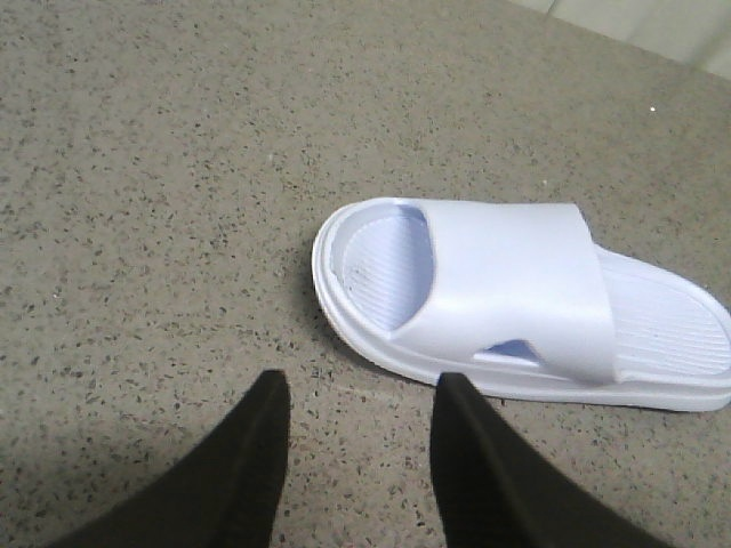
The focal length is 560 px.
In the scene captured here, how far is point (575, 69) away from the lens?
484 millimetres

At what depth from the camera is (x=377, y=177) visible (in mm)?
320

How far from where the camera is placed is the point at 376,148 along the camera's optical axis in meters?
0.334

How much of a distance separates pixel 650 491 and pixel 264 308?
19.6 centimetres

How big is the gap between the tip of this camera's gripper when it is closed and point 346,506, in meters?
0.113

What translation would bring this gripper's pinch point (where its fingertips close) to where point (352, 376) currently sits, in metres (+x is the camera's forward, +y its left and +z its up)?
(0.126, 0.006, -0.021)

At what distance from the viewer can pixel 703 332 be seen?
0.290 m

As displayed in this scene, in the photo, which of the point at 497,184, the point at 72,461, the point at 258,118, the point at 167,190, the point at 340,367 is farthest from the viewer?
the point at 497,184

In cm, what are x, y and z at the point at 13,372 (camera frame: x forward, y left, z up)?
(19.7, 12.2, -4.2)

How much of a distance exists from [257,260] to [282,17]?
20.0 cm

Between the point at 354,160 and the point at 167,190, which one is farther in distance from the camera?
the point at 354,160

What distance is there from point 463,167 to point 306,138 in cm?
10.1

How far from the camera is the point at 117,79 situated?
0.963 ft

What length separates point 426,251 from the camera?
0.844ft

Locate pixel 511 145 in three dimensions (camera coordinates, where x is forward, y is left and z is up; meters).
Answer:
(0.384, -0.099, 0.072)

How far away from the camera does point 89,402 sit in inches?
7.88

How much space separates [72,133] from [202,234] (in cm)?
7.8

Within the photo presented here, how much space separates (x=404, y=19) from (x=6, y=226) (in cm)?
31.7

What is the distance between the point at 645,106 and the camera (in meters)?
0.489

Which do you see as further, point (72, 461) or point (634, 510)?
point (634, 510)

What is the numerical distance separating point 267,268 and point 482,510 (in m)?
0.188

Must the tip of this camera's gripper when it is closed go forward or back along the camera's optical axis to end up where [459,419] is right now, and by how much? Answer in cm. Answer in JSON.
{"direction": "back", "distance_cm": 2.0}

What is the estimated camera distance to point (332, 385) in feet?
0.776

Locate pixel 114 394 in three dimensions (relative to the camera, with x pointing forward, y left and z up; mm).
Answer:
(205, 91, -52)

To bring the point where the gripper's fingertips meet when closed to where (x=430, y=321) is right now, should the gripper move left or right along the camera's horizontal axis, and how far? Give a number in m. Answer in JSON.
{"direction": "right", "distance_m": 0.026}

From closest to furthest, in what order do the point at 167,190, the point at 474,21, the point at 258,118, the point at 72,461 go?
the point at 72,461 → the point at 167,190 → the point at 258,118 → the point at 474,21

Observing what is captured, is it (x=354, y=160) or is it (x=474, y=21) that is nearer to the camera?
(x=354, y=160)
